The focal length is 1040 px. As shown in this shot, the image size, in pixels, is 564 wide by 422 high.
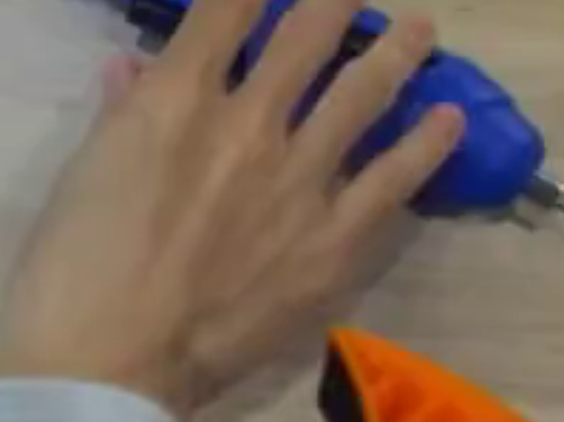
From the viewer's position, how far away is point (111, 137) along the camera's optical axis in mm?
295

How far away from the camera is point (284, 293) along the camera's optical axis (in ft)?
1.013

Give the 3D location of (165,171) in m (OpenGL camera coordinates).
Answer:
(-0.033, 0.011, -0.294)

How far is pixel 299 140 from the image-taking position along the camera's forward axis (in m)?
0.313

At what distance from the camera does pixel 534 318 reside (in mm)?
414

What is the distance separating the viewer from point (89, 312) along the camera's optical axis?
278 mm

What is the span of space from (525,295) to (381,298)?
0.054 m

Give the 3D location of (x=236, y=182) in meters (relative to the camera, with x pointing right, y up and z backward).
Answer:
(-0.013, 0.008, -0.300)

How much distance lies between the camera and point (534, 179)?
396mm

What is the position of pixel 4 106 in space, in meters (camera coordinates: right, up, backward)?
(-0.103, 0.040, -0.380)

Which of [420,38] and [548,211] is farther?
[548,211]

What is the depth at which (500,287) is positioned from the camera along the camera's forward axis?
41.2cm

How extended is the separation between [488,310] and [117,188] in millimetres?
176

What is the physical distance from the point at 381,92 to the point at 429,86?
4.2 centimetres

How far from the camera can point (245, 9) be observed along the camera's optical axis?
12.37 inches

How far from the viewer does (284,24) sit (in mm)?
319

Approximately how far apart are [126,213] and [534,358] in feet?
0.629

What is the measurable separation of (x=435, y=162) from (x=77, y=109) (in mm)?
134

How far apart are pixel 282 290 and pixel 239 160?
4.0cm
